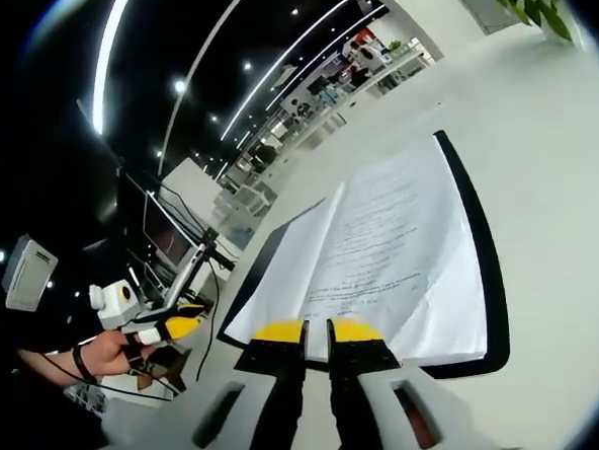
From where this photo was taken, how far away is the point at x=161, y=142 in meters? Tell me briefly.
3.244m.

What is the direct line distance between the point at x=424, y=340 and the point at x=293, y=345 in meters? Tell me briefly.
Straight line: 0.082m.

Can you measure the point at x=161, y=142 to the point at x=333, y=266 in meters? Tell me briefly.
Straight line: 4.348m.

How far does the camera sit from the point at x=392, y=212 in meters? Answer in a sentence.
Its depth is about 0.221m.

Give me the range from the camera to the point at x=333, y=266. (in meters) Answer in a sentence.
It's roughly 0.238m from the lens.

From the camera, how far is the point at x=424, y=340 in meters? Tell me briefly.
Close to 0.096m.

